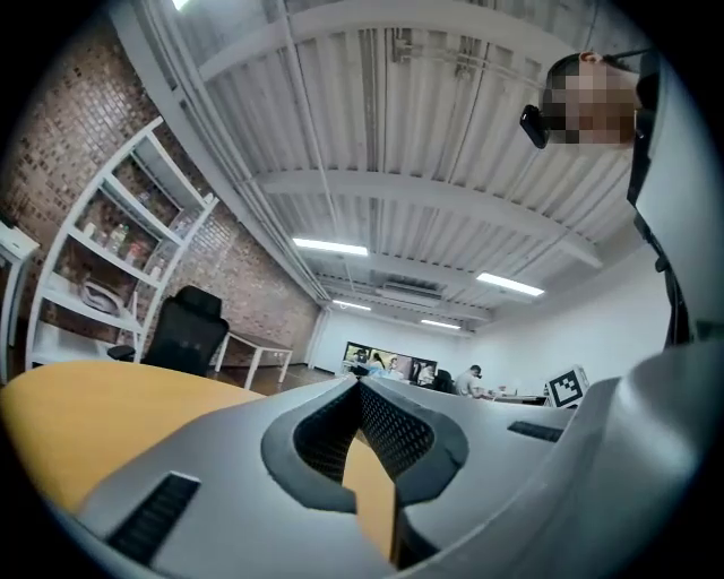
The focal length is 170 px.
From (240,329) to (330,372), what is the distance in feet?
10.98

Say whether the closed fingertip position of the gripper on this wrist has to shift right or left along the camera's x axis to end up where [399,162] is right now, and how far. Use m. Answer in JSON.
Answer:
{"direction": "right", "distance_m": 0.384}

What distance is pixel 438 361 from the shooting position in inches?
190.58

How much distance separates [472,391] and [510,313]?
2399mm

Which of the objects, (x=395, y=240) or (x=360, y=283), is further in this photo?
(x=360, y=283)

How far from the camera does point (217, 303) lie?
90.3 centimetres

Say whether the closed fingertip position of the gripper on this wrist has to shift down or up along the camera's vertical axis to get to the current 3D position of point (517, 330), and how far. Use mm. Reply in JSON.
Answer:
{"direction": "down", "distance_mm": 851}

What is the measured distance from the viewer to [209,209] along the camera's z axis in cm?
115.6

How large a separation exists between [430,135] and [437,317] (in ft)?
15.64

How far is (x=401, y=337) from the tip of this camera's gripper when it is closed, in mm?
5420

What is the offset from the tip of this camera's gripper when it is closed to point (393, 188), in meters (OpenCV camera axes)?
(0.310, -1.056, 1.435)

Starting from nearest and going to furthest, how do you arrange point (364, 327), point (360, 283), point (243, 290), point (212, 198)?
point (212, 198) → point (243, 290) → point (360, 283) → point (364, 327)

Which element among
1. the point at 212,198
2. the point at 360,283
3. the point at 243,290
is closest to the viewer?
the point at 212,198

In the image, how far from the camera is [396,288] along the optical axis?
12.341ft

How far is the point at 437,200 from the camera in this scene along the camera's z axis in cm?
150.9

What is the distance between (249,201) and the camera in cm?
192.2

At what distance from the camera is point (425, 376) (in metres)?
4.99

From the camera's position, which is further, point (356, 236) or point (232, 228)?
point (356, 236)

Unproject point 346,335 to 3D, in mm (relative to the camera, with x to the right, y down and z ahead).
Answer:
(-452, 1469, 5367)

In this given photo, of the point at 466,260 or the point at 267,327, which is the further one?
the point at 267,327

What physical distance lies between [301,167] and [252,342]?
247.0 cm

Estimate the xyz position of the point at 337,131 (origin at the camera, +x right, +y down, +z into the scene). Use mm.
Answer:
(-223, -1522, 1306)

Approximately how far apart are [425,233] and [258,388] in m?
3.41

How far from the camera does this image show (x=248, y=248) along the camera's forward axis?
7.984ft

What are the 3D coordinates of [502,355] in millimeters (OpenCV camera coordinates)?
(3321, 1556, 3212)

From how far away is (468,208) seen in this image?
1469 millimetres

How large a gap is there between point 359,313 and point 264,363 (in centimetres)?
312.7
